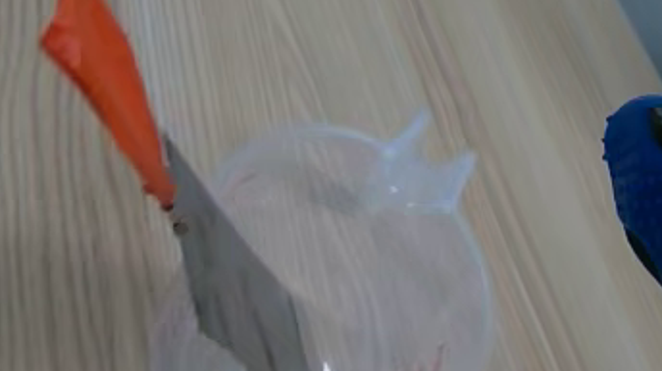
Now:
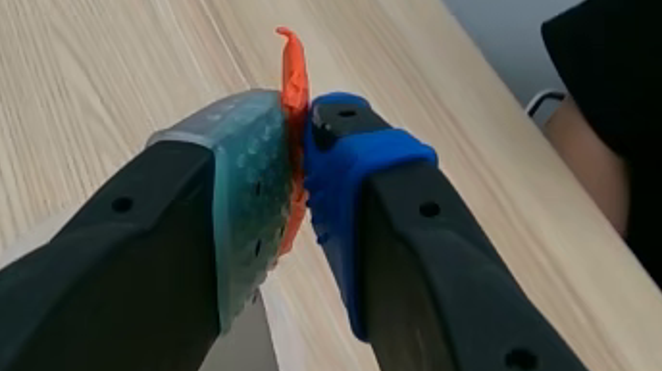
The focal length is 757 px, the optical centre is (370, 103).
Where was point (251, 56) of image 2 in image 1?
[432, 16]
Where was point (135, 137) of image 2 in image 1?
[319, 69]
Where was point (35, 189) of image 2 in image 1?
[227, 102]
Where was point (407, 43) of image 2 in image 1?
[576, 28]
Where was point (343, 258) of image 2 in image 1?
on the gripper
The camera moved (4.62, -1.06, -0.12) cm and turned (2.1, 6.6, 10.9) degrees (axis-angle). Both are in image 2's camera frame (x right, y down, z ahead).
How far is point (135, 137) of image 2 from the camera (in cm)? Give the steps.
Same point in image 1: (319, 69)
Lens distortion: small
Corrected for the turn = (319, 69) rotated by (-2.1, -6.6, -10.9) degrees = (228, 115)
Parallax in x = 228 - 135 = 93 px
Pixels from centre = 228 - 370 = -142 px
Depth = (focal length * move right - pixels from centre * move ahead) / parallax = (757 * 4.62 - (-142) * (-0.12)) / 93 = (3497.34 - 17.04) / 93 = 3480.3 / 93 = 37.4 cm
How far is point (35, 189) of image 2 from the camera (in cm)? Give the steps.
Same point in image 1: (227, 102)
Lens distortion: small
Corrected for the turn = (227, 102) rotated by (-2.1, -6.6, -10.9) degrees = (140, 166)
Parallax in x = 140 - 35 = 105 px
Pixels from centre = 140 - 370 = -230 px
Depth = (focal length * move right - pixels from centre * move ahead) / parallax = (757 * 4.62 - (-230) * (-0.12)) / 105 = (3497.34 - 27.6) / 105 = 3469.74 / 105 = 33.0 cm
